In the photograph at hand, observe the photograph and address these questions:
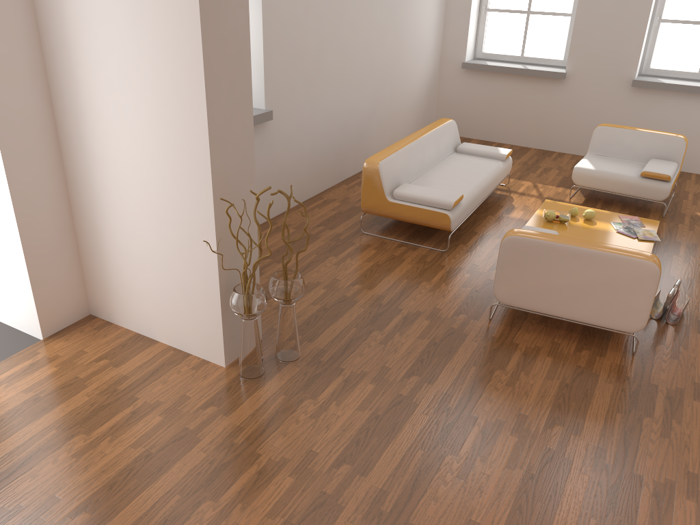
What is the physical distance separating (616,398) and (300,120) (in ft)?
11.8

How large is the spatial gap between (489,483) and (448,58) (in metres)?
6.63

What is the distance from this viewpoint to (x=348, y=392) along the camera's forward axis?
332 cm

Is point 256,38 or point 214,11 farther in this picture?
point 256,38

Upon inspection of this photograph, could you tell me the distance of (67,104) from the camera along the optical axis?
3.31 m

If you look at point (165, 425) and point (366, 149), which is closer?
point (165, 425)

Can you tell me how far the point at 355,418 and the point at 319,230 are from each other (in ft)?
8.11

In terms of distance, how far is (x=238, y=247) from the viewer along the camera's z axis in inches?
121

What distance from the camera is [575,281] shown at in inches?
143

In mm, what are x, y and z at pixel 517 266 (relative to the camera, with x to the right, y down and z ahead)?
(1036, 28, 3758)

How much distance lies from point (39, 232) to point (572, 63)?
6.43 metres

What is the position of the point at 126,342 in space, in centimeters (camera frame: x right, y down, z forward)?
(-136, 48, 368)

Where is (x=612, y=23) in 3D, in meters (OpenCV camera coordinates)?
(3.06, -2.79, 7.09)

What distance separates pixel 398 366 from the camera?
3.55 metres

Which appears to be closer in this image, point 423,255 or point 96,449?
point 96,449

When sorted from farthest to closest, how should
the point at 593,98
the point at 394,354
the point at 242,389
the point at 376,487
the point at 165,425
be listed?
1. the point at 593,98
2. the point at 394,354
3. the point at 242,389
4. the point at 165,425
5. the point at 376,487

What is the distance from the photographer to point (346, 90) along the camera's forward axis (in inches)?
244

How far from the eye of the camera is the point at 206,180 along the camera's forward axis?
9.87ft

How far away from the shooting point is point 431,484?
2.74m

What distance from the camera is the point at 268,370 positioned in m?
3.47

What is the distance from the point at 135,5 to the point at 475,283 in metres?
2.91

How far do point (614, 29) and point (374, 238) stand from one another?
4278 mm

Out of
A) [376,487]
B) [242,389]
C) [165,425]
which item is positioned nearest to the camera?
[376,487]
